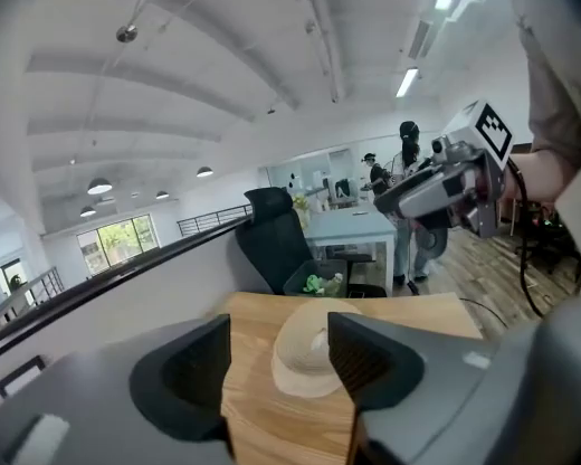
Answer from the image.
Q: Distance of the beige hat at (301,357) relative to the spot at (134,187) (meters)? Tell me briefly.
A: Roughly 7.26 meters.
